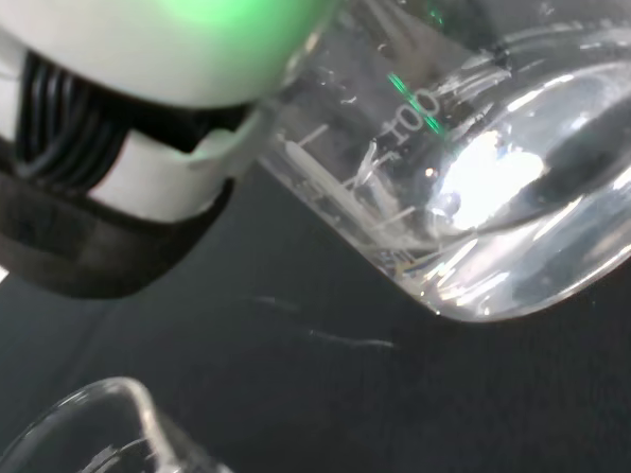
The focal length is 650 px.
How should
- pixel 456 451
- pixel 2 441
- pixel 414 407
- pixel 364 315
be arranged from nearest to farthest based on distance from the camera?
pixel 456 451
pixel 414 407
pixel 364 315
pixel 2 441

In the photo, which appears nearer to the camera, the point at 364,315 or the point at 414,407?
the point at 414,407

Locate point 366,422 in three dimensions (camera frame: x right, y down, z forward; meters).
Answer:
(0.022, 0.079, 0.276)

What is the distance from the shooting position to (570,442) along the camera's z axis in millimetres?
224

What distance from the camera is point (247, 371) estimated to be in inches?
13.52

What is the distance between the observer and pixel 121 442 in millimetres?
217

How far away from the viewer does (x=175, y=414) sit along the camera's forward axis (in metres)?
0.35

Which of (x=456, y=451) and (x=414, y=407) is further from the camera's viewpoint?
(x=414, y=407)

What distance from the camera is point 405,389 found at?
278mm

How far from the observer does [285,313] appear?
14.40 inches

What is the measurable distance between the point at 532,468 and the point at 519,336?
0.06 m

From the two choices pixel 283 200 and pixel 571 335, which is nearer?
pixel 571 335

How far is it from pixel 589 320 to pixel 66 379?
13.26 inches

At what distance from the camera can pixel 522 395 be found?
247mm

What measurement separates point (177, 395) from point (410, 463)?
0.522 feet

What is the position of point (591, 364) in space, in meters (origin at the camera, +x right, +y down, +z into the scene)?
(0.102, 0.047, 0.242)

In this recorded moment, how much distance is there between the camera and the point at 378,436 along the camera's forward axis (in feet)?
0.88

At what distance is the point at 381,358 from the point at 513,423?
0.07 m

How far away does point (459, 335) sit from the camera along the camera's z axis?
11.24 inches

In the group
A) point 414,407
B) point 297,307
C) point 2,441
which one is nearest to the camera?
point 414,407

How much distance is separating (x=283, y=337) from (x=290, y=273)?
0.183 feet

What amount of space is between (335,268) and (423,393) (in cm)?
11.7

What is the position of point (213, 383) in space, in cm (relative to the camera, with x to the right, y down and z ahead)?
(-5.5, 8.0, 35.2)
